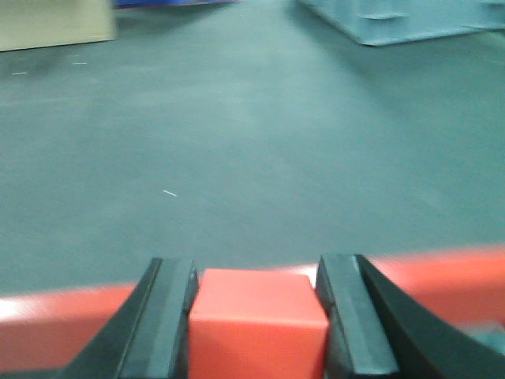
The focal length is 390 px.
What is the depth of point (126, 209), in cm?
54.7
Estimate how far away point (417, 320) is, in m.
0.076
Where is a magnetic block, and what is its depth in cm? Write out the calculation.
Location: (258, 323)
Edges: (189, 324), (328, 324)
Size in the image = 328 − 189 = 139 px
Physical size ≈ 3.0 cm
Depth = focal length × physical size / size in the image = 390 × 3.0 / 139 = 8.4 cm
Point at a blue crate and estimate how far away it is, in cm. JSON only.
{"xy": [375, 23], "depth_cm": 92.6}
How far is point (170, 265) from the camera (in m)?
0.100
